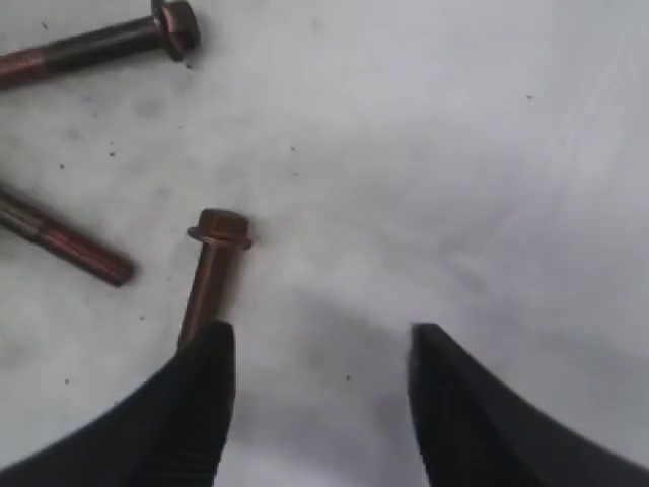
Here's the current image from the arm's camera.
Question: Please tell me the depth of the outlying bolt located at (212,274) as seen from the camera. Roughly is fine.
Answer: about 163 mm

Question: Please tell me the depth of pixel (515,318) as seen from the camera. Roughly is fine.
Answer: about 178 mm

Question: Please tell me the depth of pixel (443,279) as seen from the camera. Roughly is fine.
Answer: about 176 mm

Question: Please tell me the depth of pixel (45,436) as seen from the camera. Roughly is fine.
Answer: about 166 mm

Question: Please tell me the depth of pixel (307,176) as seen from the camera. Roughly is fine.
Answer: about 174 mm

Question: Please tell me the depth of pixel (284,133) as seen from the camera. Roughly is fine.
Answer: about 174 mm

